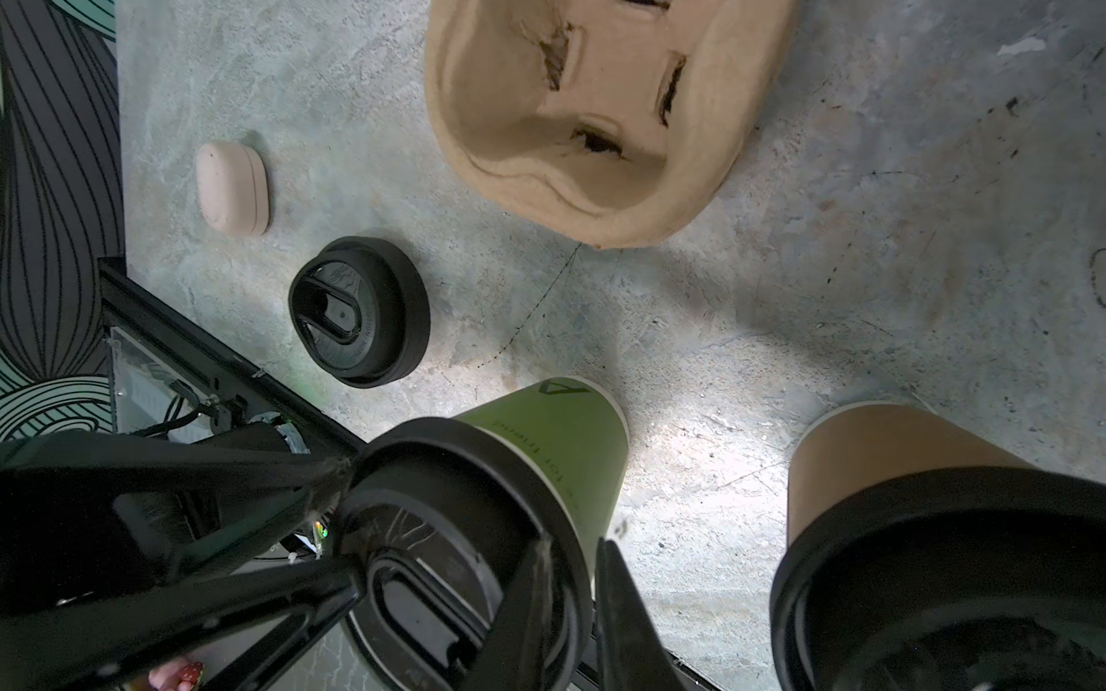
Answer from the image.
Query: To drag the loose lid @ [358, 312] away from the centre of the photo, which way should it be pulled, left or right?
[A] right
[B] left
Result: [B]
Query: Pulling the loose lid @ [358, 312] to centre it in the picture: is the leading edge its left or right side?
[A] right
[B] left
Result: [A]
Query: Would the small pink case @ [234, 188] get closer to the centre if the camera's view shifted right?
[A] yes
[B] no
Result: [B]
